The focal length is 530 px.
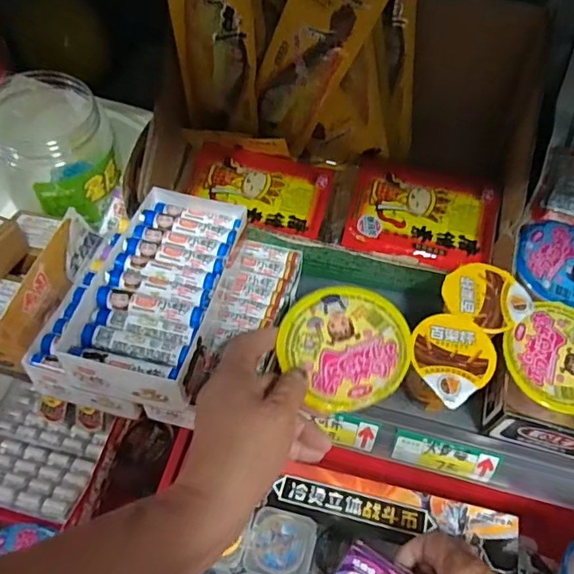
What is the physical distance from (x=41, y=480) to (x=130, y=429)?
0.09m

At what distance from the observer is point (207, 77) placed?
0.52m

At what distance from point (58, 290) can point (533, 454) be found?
404 millimetres

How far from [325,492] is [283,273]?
0.21 metres

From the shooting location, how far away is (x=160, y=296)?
0.38 m

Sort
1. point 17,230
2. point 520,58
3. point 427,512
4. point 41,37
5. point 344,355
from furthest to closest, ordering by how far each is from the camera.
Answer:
point 41,37 > point 520,58 > point 427,512 > point 17,230 > point 344,355

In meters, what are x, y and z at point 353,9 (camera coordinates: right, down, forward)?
(0.056, -0.233, 0.451)

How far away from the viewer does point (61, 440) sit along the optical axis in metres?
0.52

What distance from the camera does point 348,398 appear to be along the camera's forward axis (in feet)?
1.15

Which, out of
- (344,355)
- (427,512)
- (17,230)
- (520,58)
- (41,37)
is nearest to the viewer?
(344,355)

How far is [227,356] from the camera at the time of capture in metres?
0.34

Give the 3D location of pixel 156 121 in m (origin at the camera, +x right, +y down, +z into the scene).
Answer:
(-0.116, -0.149, 0.489)

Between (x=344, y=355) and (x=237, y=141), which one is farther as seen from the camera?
(x=237, y=141)

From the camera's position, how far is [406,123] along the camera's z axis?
1.846 feet

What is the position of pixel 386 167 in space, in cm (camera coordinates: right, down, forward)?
(10.5, -12.4, 55.2)

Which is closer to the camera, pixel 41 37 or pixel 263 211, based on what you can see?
pixel 263 211

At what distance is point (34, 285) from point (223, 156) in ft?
0.81

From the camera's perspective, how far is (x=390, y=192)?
53.4 centimetres

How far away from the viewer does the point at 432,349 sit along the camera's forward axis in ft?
1.27

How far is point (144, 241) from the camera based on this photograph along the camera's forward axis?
41.2 centimetres

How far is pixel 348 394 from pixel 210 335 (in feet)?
0.36

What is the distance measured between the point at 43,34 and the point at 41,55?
24 mm
